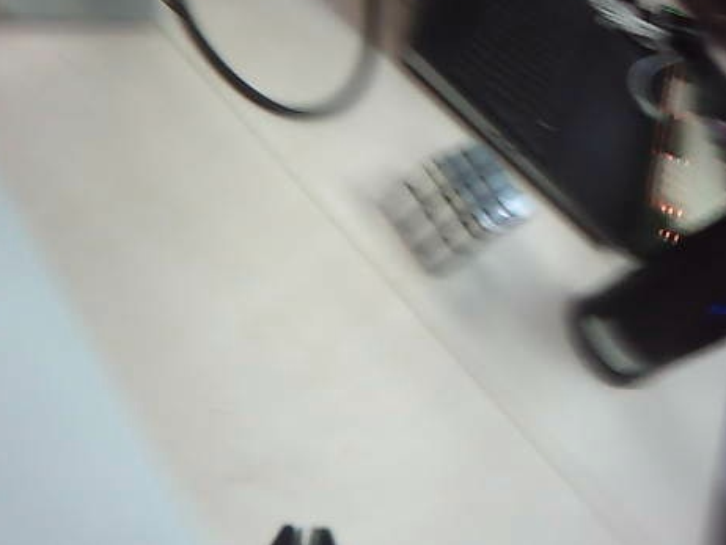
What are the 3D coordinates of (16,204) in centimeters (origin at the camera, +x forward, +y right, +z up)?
(32.1, -15.4, 3.0)

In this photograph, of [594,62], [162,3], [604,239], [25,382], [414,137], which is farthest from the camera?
[594,62]

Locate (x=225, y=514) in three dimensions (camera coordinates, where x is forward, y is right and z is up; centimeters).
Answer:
(31.3, -5.9, -10.4)

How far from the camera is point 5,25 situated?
1.174 ft

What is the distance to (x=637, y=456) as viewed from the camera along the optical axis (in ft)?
1.602

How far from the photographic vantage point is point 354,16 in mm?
543

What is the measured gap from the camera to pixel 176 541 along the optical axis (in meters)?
0.297

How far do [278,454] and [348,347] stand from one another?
7.6 cm

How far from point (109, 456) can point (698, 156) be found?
2.340ft

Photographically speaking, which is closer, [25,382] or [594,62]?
[25,382]

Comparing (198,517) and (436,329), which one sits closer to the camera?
(198,517)

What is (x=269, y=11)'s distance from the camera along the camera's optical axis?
19.11 inches

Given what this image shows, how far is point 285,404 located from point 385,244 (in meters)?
0.135

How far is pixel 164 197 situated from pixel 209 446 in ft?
0.426

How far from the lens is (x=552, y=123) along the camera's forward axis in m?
0.610

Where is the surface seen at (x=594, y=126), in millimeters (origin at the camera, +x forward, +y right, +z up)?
(656, 215, 136)

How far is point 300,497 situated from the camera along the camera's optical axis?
336 mm

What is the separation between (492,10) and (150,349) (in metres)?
0.472

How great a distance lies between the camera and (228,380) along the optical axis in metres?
0.342

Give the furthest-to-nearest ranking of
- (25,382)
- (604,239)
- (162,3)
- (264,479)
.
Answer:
(604,239) > (162,3) > (264,479) > (25,382)

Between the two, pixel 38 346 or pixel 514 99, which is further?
pixel 514 99

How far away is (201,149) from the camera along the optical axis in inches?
15.59

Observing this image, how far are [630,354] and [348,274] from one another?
0.692 feet
